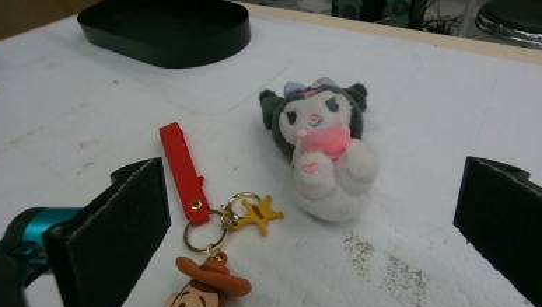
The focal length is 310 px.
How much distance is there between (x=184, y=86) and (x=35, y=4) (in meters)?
1.809

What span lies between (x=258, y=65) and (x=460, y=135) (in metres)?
0.223

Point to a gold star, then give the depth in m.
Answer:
(258, 215), 0.201 m

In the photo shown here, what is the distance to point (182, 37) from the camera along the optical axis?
44.1cm

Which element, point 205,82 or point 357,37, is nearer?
point 205,82

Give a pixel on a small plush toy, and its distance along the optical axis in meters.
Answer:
(322,147), 0.168 meters

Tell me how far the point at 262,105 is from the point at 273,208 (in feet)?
0.285

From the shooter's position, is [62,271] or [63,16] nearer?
[62,271]

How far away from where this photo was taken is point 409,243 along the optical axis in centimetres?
17.8

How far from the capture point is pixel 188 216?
19.9cm

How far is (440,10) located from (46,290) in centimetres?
236.5

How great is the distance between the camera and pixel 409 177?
215mm

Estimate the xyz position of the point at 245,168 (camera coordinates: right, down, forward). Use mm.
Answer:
(-19, 12, 236)

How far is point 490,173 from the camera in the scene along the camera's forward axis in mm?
79

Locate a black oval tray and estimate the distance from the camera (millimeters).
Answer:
(165, 28), 473 millimeters

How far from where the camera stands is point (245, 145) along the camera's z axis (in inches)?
10.07

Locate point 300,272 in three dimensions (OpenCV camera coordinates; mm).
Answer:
(17, 67, 171)

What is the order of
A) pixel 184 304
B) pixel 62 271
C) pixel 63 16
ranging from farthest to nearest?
pixel 63 16 → pixel 184 304 → pixel 62 271

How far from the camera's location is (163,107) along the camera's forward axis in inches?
12.29

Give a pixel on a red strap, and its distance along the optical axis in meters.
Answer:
(184, 173), 0.221 meters

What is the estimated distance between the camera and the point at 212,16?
0.477 meters
